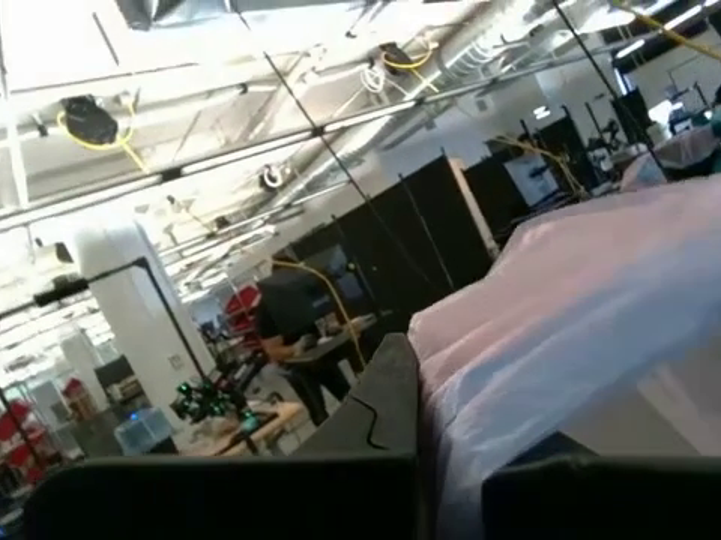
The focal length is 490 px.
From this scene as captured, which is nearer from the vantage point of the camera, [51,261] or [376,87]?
[51,261]

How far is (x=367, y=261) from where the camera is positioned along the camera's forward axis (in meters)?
2.84

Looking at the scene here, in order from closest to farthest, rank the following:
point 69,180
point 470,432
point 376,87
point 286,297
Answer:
1. point 470,432
2. point 286,297
3. point 69,180
4. point 376,87

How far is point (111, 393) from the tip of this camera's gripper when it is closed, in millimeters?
3306

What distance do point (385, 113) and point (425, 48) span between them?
663mm

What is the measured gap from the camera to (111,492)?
3.4cm

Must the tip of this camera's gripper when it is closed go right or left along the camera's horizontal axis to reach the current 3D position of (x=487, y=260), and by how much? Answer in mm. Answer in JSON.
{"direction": "right", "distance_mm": 875}

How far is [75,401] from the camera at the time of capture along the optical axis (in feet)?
9.54

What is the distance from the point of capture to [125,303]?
9.906ft

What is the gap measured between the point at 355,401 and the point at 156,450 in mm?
2431

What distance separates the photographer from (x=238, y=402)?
8.279ft

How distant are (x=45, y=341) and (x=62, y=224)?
2.447ft

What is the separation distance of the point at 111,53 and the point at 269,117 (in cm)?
132.6

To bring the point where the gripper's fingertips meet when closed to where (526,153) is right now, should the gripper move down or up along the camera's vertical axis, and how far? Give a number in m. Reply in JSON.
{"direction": "up", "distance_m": 0.915}

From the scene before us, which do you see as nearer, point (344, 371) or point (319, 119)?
point (344, 371)

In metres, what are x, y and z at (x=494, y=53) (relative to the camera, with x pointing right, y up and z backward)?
(1.228, 1.977, -4.394)

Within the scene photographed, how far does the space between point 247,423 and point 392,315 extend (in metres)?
1.06

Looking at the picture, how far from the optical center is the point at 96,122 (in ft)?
9.81

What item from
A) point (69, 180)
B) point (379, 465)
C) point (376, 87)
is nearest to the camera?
point (379, 465)

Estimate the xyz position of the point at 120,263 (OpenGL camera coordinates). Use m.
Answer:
(-1.514, 0.042, -3.120)

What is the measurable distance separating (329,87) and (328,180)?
2.551 feet

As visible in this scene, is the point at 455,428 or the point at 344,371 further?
the point at 344,371

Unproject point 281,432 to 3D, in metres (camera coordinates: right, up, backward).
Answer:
(-0.351, -0.731, -2.183)

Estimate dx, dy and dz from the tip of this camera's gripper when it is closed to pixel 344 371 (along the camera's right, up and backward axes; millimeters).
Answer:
(-105, -584, -2794)

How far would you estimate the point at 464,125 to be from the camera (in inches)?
173.25

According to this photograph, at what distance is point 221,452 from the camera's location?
205.8cm

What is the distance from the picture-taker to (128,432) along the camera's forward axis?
2197mm
